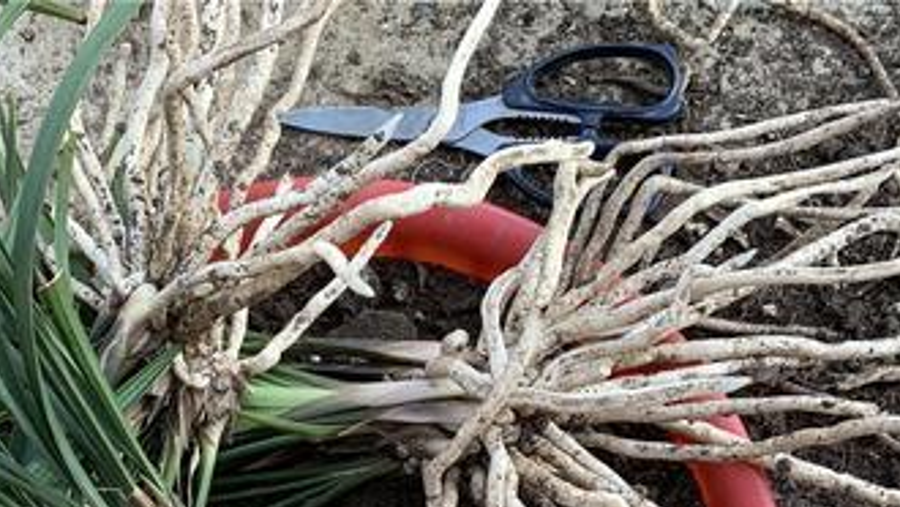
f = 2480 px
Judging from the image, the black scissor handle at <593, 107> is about 0.1 m long.
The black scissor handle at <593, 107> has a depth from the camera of 1.3 m.
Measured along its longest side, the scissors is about 0.2 m.
